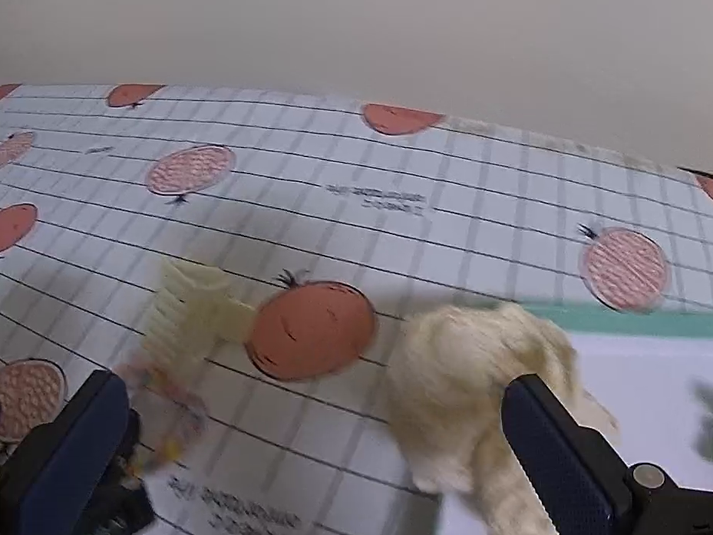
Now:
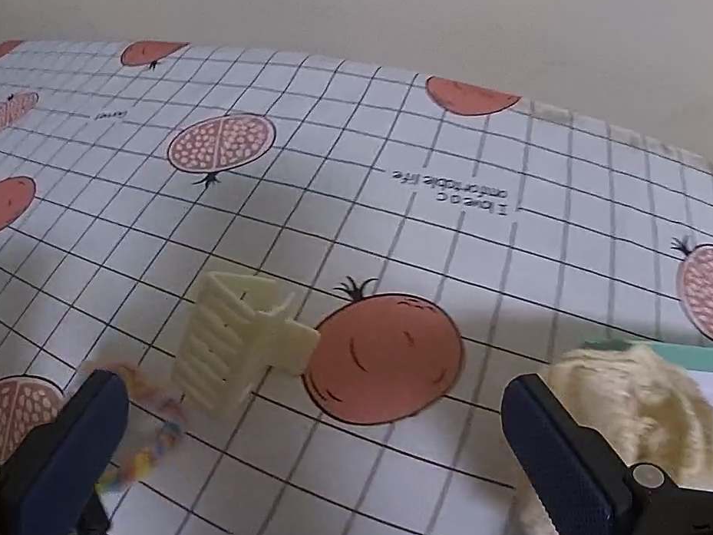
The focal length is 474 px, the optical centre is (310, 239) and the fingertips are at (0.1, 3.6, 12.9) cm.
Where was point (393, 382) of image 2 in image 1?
[317, 348]
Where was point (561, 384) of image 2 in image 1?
[423, 332]
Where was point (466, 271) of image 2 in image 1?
[383, 261]
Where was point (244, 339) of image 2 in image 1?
[195, 312]
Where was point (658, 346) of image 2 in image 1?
[547, 312]
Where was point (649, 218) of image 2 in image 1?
[557, 209]
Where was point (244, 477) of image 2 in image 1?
[198, 423]
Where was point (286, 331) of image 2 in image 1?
[230, 308]
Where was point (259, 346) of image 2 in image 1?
[209, 319]
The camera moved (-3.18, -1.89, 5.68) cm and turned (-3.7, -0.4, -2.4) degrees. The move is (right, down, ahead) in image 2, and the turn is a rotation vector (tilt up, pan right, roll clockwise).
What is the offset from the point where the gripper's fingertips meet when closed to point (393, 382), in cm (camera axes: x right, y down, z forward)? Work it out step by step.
Match in image 1: (317, 348)
Lens distortion: small
With the camera's turn undone = (317, 348) rotated by (3.7, 0.4, 2.4) degrees = (316, 316)
Disparity in x = 316 - 393 = -77 px
Pixels from centre = 316 - 310 = 6 px
Depth = (focal length * move right - pixels from centre * move ahead) / disparity = (474 * (-3.18) - 6 * 5.68) / (-77) = (-1507.32 - 34.08) / (-77) = -1541.4 / (-77) = 20.0 cm
Right of the camera: about 3.7 cm
Down from the camera: about 6.3 cm
From the fingertips = (right, down, depth) - fingertips = (3.7, 6.3, 20.0) - (0.1, 3.6, 12.9) = (3.6, 2.7, 7.1) cm
Is that point where the fingertips would close? no
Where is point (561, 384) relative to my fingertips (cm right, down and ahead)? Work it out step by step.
Match in image 1: (423, 332)
Lens distortion: too large to triangulate
Estimated depth: about 12.6 cm
Right of the camera: about 7.7 cm
Down from the camera: about 4.5 cm
From the fingertips = (right, down, depth) - fingertips = (7.7, 4.5, 12.6) - (0.1, 3.6, 12.9) = (7.6, 0.9, -0.3) cm
Is that point where the fingertips would close? no
